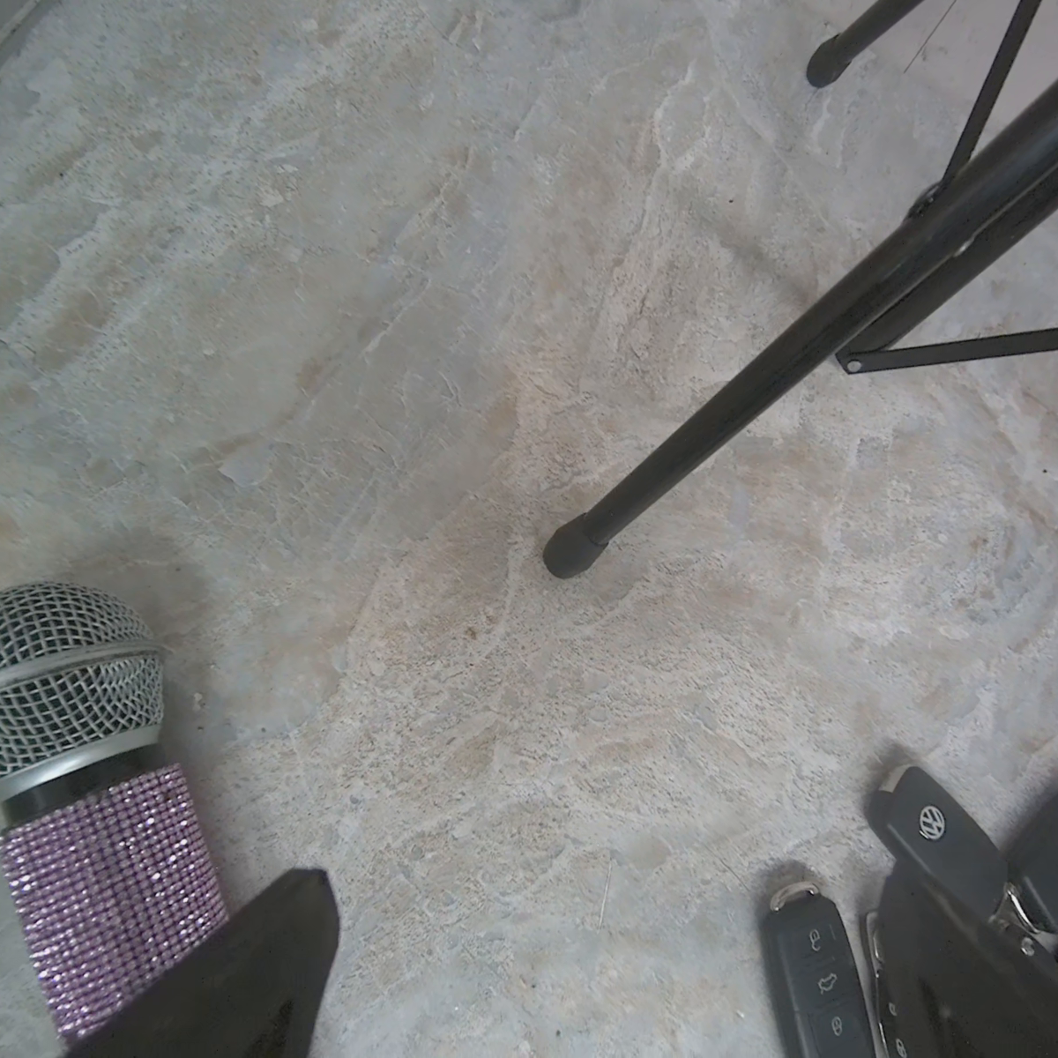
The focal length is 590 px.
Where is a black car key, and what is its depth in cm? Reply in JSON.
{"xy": [805, 942], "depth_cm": 21.8}
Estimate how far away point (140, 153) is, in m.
0.23
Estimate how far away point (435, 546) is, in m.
0.23
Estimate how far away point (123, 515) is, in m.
0.20
